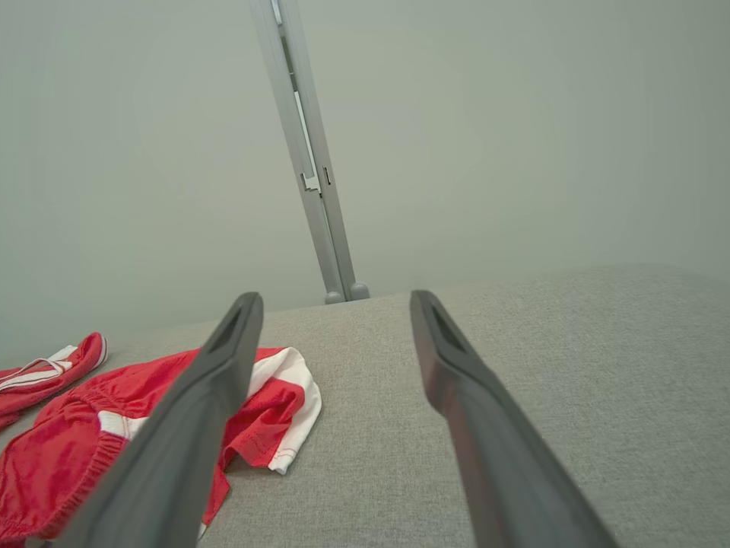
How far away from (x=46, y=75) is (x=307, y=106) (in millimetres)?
494

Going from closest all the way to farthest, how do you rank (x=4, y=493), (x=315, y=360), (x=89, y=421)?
1. (x=4, y=493)
2. (x=89, y=421)
3. (x=315, y=360)

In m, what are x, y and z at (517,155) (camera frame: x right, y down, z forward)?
(0.271, -0.212, 0.700)

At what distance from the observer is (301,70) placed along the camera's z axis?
0.64m

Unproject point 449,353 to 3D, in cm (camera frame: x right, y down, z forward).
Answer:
(1.9, 1.8, 8.7)

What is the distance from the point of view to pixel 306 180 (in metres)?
0.71

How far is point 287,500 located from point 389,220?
57.7cm

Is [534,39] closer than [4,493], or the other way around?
[4,493]

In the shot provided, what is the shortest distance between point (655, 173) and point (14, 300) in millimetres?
1369

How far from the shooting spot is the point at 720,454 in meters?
0.22

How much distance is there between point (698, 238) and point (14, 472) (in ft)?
3.37

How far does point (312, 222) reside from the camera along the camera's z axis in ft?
2.42

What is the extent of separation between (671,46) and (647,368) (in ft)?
2.06

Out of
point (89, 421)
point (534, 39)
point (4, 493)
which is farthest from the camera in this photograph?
point (534, 39)

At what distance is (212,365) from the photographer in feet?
0.25

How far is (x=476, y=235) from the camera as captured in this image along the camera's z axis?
2.483ft

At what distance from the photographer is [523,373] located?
0.988 feet

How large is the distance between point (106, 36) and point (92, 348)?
1.814 ft

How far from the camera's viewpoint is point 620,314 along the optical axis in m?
0.35

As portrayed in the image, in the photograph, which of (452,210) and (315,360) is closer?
(315,360)

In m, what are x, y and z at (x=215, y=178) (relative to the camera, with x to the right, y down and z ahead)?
(-0.287, -0.185, 0.697)

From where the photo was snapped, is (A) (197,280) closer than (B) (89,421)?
No

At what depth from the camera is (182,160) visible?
0.68 metres
